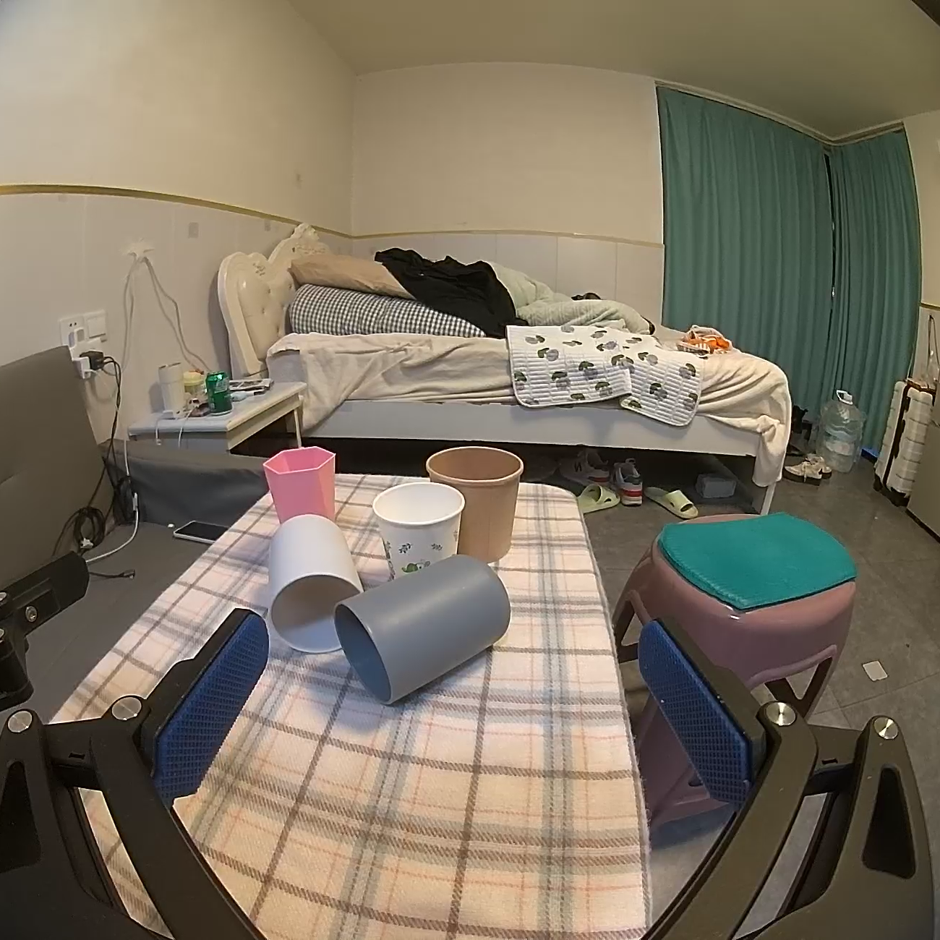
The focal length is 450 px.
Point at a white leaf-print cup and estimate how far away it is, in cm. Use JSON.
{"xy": [420, 527], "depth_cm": 32.2}
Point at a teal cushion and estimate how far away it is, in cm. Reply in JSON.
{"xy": [753, 572], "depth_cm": 44.3}
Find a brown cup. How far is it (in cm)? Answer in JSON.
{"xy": [476, 498], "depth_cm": 38.3}
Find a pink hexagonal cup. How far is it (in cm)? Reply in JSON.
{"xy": [302, 480], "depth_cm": 38.1}
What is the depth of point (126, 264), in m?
0.91
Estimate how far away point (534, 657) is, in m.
0.30
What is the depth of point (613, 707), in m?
0.25
